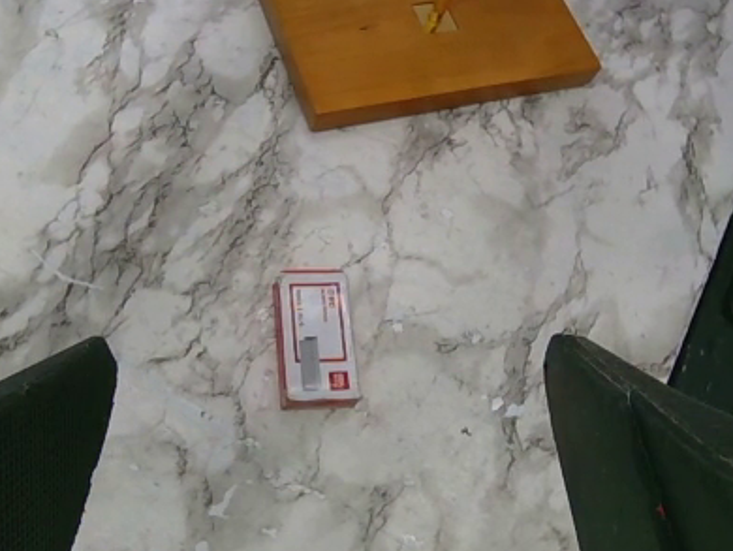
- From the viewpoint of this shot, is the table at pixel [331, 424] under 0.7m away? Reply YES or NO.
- YES
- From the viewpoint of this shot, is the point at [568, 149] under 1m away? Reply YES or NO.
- YES
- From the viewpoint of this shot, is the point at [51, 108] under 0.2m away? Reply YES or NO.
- NO
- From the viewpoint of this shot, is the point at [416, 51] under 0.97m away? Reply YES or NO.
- YES
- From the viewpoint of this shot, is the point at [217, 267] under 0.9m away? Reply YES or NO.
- YES
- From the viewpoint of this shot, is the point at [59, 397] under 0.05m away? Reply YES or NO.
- NO
